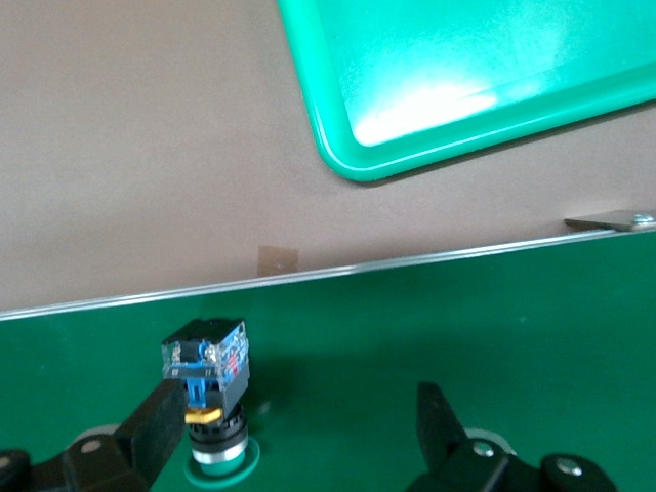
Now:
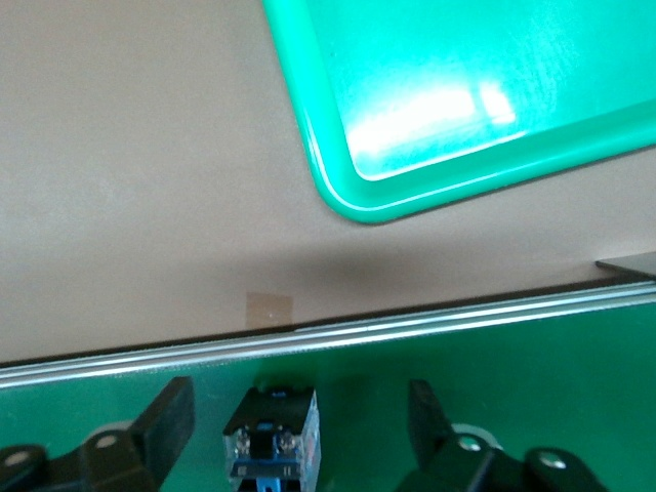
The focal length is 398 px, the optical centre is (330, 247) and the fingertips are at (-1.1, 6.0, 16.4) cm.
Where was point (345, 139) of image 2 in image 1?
[345, 110]
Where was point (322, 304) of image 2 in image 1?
[324, 257]
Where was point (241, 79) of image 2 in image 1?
[256, 59]
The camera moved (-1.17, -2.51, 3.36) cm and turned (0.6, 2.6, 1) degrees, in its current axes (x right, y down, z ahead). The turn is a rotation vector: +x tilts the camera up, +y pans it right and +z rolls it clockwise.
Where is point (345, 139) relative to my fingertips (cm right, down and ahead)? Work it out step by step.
In image 1: (345, 110)
Lens distortion: small, but the parallax is too slight for a reliable depth
Estimated depth ≈ 22.3 cm
Right of the camera = (x - centre x) · depth / focal length = (345 - 330) · 22.3 / 398 = 0.8 cm
Down from the camera = (y - centre y) · depth / focal length = (139 - 247) · 22.3 / 398 = -6.1 cm
From the fingertips = (right, down, depth) - fingertips = (0.8, -6.1, 22.3) - (-1.1, 6.0, 16.4) = (1.9, -12.1, 5.9) cm
Between the fingers? no
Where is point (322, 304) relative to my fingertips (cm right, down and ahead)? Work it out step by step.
In image 1: (324, 257)
Lens distortion: small
With the camera's turn undone = (324, 257) rotated by (-0.6, -2.6, -1) degrees = (306, 261)
Parallax in y = 261 - 304 = -43 px
Pixels from centre = 261 - 247 = 14 px
Depth = (focal length · move down - pixels from centre · move ahead) / parallax = (398 · (-2.51) - 14 · 3.36) / (-43) = (-998.98 - 47.04) / (-43) = -1046.02 / (-43) = 24.3 cm
Right of the camera = (x - centre x) · depth / focal length = (322 - 330) · 24.3 / 398 = -0.5 cm
Down from the camera = (y - centre y) · depth / focal length = (304 - 247) · 24.3 / 398 = 3.5 cm
From the fingertips = (right, down, depth) - fingertips = (-0.5, 3.5, 24.3) - (-1.1, 6.0, 16.4) = (0.6, -2.5, 7.9) cm
Between the fingers? no
